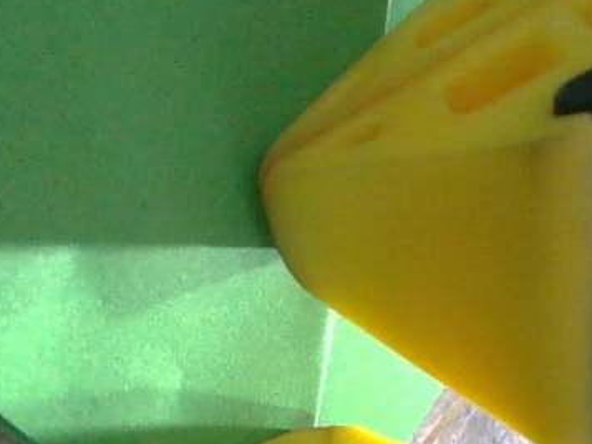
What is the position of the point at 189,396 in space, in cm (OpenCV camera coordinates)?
(-1.2, 2.0, 7.6)

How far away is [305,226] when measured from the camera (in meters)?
0.070

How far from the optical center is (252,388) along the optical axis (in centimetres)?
8.3

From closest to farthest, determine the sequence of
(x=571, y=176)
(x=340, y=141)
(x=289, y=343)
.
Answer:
(x=571, y=176) → (x=340, y=141) → (x=289, y=343)

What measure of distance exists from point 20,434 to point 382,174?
4.2 centimetres

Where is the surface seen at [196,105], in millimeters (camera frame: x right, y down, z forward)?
(-10, -12, 68)

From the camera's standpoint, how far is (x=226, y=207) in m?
0.073

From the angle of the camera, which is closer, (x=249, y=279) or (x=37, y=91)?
(x=37, y=91)

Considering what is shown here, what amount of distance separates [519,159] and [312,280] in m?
0.034

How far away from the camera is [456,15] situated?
75 mm

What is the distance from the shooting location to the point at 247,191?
0.075 metres

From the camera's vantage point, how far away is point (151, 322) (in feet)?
0.230

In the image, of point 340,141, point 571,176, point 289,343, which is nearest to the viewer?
point 571,176

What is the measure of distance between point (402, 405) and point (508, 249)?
0.210 feet

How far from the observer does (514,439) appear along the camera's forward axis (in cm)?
14.4

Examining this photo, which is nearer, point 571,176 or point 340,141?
point 571,176

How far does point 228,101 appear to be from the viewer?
0.070 m

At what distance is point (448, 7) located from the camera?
0.250 ft

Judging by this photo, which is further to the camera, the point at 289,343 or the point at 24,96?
the point at 289,343

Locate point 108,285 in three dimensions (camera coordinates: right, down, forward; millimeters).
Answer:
(-19, 6, 65)
